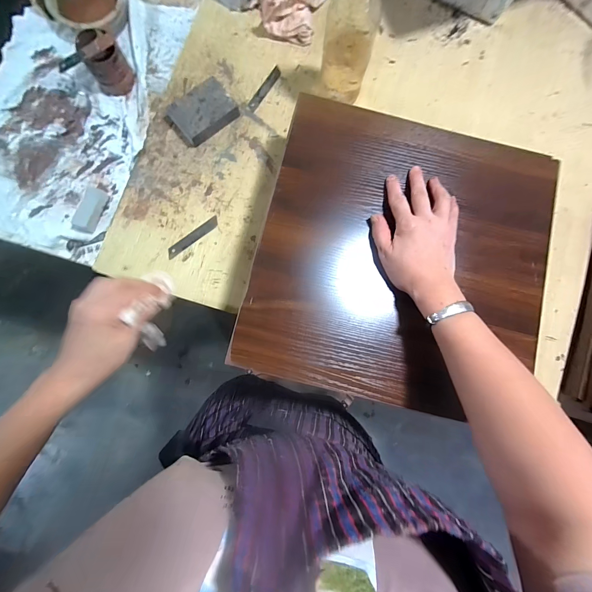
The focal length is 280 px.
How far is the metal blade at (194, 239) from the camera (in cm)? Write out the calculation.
Edge pixels: (167, 255), (217, 220)
True span ≈ 9.9 cm
Span in pixels = √((217 − 167)² + (255 − 220)²) = 61 px
Distance = focal length × true span ÷ span in pixels = 280 × 9.9 ÷ 61 = 45.4 cm
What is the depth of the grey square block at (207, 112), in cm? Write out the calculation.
Edge pixels: (175, 131), (227, 93)
True span ≈ 10.8 cm
Span in pixels = √((227 − 175)² + (131 − 93)²) = 64 px
Distance = focal length × true span ÷ span in pixels = 280 × 10.8 ÷ 64 = 47.2 cm
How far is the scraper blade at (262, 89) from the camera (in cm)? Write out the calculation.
Edge pixels: (279, 69), (248, 110)
True span ≈ 9.2 cm
Span in pixels = √((279 − 248)² + (110 − 69)²) = 51 px
Distance = focal length × true span ÷ span in pixels = 280 × 9.2 ÷ 51 = 50.5 cm
